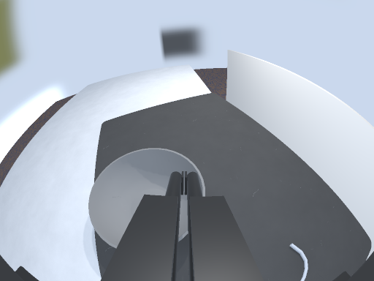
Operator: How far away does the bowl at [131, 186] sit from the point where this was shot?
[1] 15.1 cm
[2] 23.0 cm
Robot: 2
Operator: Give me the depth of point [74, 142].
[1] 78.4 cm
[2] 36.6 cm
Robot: 2
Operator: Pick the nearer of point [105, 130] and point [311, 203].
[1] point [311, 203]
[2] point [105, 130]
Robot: 1
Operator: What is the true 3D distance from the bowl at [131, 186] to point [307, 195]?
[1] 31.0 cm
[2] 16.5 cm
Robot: 1
